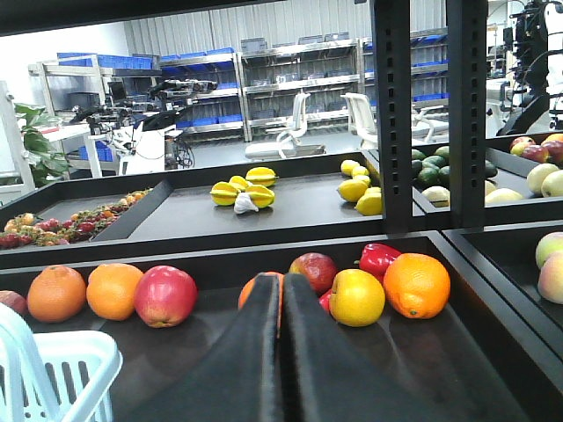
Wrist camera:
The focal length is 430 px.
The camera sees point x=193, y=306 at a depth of 703 mm.
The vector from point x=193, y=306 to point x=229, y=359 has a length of 657 mm.
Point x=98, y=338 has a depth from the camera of 397 mm.
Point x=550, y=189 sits 1051 mm from the camera.
